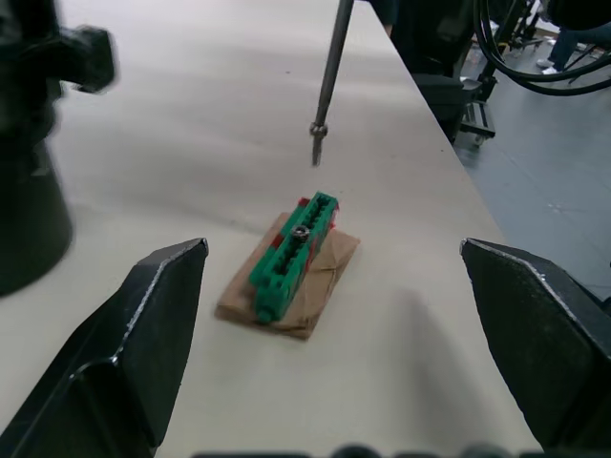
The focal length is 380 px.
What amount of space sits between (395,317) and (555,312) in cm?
5.1

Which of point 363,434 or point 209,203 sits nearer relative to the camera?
point 363,434

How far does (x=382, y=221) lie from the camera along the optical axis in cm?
14.7

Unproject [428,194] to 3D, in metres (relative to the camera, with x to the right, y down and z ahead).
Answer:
(0.055, -0.014, 0.168)

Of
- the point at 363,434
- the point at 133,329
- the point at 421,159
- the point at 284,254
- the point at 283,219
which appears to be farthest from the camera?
the point at 421,159

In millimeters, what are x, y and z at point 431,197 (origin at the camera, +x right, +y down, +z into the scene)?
(56, -13, 166)

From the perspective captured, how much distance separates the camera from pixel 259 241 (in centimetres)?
12.9

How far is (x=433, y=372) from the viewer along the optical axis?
99mm

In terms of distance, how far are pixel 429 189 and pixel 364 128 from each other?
0.204 feet

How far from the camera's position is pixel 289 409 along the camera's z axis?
0.086m

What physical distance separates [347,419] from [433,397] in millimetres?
24

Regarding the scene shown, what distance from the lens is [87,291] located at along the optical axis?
102 mm

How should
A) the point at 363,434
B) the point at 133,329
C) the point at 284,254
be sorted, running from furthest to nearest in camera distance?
the point at 284,254 > the point at 363,434 > the point at 133,329

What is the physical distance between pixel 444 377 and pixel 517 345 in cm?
2.9

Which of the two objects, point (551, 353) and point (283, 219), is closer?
point (551, 353)

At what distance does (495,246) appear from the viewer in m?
0.084

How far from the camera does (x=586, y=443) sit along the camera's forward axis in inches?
2.32

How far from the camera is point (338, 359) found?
0.321 ft

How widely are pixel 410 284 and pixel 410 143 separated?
10.9 cm

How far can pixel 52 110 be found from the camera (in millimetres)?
88

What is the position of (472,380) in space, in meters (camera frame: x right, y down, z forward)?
(0.044, 0.041, 0.098)

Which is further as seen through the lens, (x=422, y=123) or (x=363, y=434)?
(x=422, y=123)
